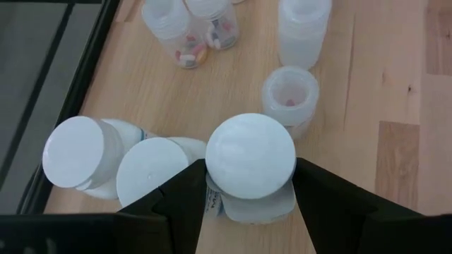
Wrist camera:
Question: If the round cap at <250, 154> were pulled directly toward the white bottle at <88, 144>, would it move to the left or right in the image?
Options: left | right
Answer: left

Question: If you nudge a selection box from the white bottle at <88, 144> to the round cap at <250, 154> on this image using arrow keys, do you press right or left?
Options: left | right
Answer: right

